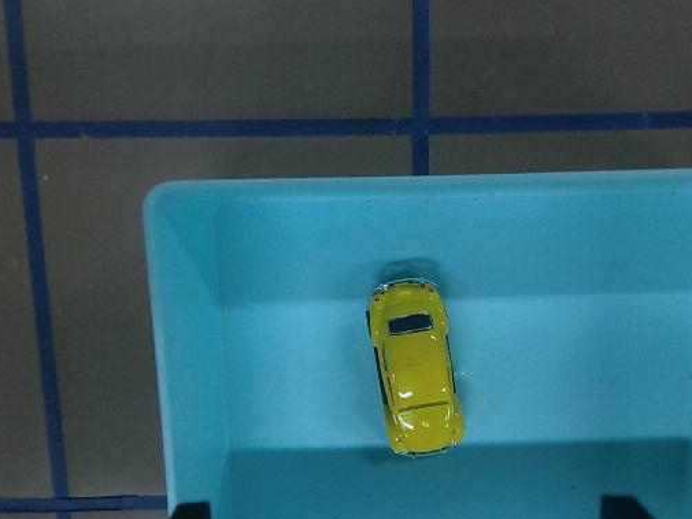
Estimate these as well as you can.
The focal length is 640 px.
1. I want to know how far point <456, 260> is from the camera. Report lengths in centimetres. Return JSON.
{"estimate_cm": 39.4}
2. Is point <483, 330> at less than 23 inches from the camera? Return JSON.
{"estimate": true}
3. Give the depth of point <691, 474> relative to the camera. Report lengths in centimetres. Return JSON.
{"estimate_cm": 40.5}
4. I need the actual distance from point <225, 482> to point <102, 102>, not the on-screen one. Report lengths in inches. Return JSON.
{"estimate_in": 9.8}
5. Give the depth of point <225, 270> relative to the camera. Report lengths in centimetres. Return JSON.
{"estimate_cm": 39.7}
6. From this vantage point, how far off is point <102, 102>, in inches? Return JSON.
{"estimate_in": 15.4}
